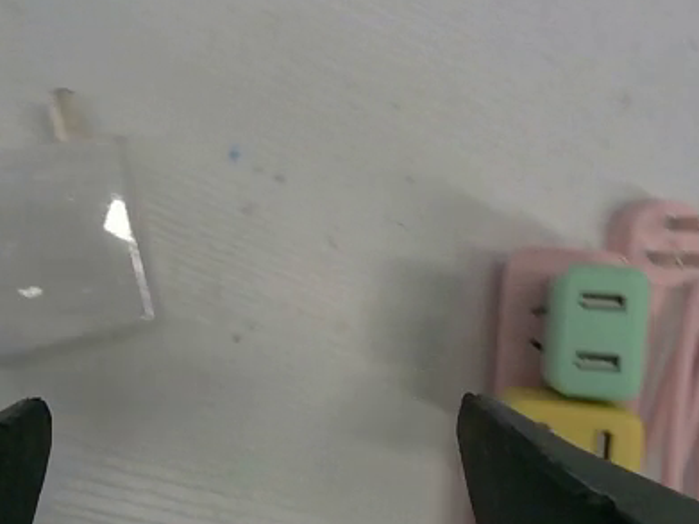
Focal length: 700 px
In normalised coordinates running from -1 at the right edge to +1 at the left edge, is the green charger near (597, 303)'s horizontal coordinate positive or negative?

Negative

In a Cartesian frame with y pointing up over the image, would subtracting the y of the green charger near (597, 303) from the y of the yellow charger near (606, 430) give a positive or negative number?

Negative

